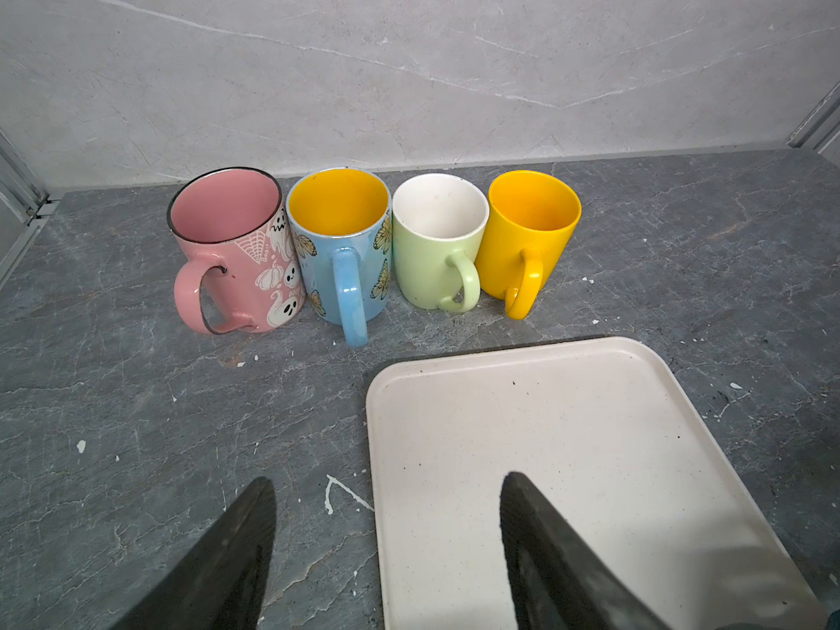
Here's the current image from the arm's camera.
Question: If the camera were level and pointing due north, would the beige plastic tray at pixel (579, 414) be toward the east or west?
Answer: East.

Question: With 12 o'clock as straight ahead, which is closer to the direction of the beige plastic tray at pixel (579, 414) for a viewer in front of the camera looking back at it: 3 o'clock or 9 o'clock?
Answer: 9 o'clock.

